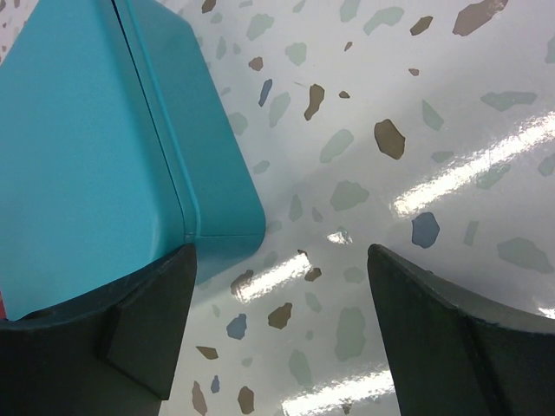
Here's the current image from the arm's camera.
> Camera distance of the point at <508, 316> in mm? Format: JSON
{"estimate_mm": 72}
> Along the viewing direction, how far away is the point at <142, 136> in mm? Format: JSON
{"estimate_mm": 148}
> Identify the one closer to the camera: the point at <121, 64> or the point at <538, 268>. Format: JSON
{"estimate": "point at <538, 268>"}
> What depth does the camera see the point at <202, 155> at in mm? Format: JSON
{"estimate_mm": 171}
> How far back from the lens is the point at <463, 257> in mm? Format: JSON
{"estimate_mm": 143}
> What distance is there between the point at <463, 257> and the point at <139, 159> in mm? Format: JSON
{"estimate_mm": 143}
